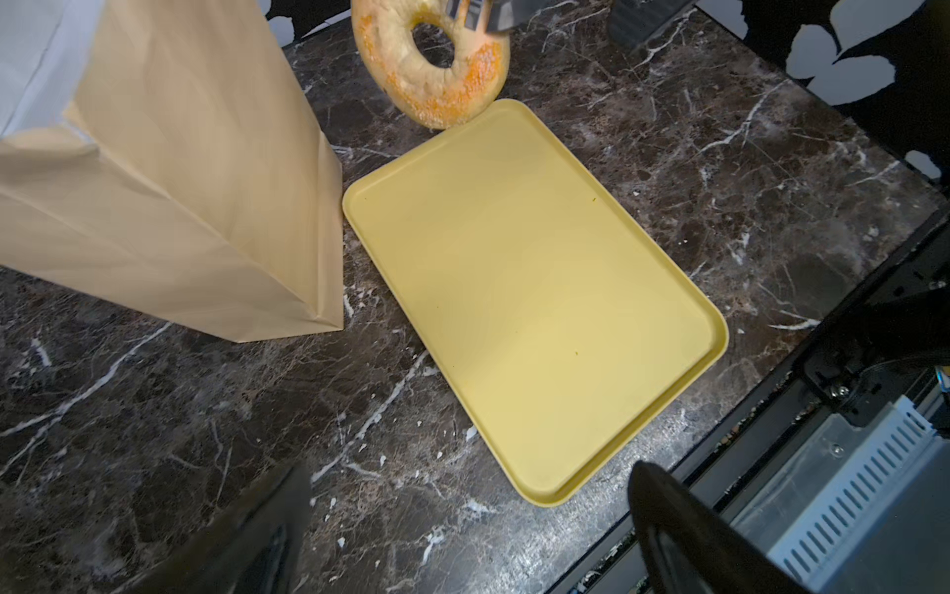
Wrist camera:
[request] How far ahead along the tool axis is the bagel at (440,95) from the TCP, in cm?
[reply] approximately 15 cm
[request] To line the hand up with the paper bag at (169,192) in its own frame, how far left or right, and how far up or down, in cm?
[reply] 14 cm to the left, 6 cm up
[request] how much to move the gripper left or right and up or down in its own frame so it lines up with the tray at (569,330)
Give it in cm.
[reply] 11 cm to the right, 11 cm down
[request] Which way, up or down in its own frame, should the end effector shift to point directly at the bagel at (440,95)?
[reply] up
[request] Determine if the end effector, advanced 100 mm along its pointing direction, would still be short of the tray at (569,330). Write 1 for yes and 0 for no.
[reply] 1
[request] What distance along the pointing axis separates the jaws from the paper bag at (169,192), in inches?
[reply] approximately 4 in
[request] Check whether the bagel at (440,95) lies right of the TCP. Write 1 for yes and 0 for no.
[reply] 0
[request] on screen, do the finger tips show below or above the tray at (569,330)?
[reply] below
